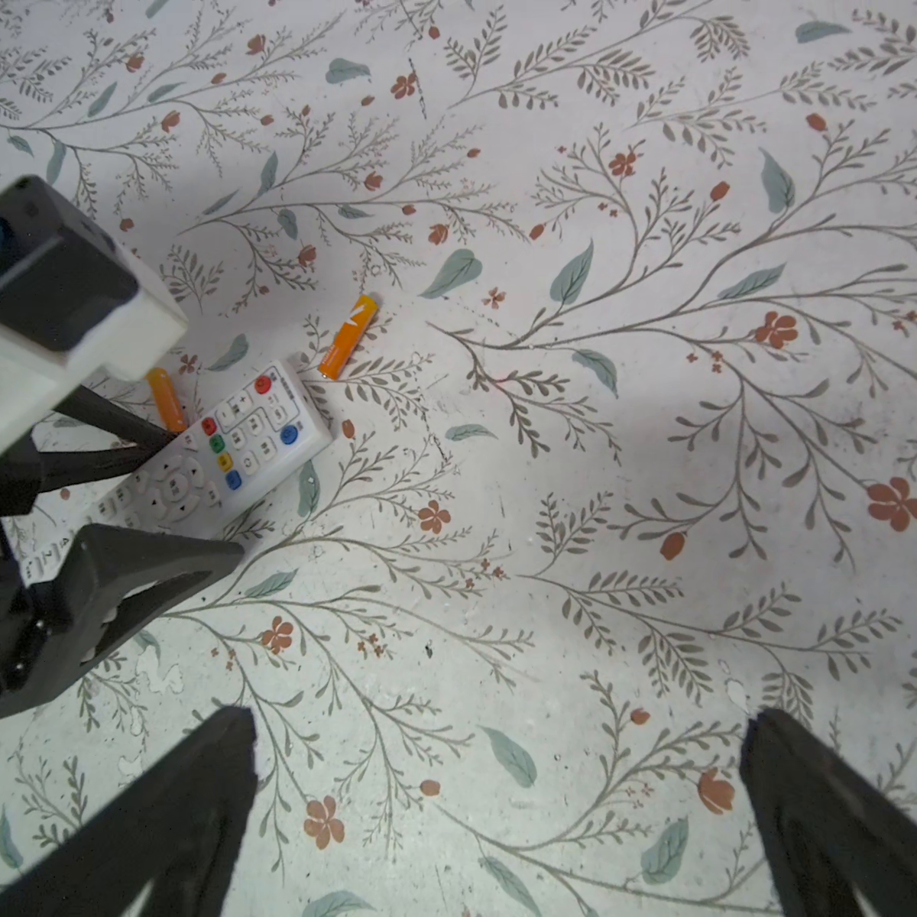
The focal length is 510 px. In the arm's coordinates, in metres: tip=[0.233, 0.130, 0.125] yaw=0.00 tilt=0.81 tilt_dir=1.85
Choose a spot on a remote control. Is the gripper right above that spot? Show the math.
Remote control: pixel (261, 431)
Where the gripper would land: (580, 671)
Error right in the picture ≈ -0.145 m
Error up in the picture ≈ 0.100 m
Picture right, in the arm's axes = (cos(yaw), sin(yaw)) = (cos(0.00), sin(0.00)) = (1.000, 0.000)
Picture up, in the arm's axes = (-sin(yaw), cos(yaw)) = (0.000, 1.000)
Move = error right × picture right + error up × picture up = -0.145 × (1.000, 0.000) + 0.100 × (0.000, 1.000) = (-0.145, 0.100) m
New position = tip + move = (0.233, 0.130) + (-0.145, 0.100) = (0.088, 0.230) m
Length of the move = √((-0.145)² + 0.100²) = 0.176 m
Lined up (within 0.02 m)? 0.176 ≥ 0.02, so no
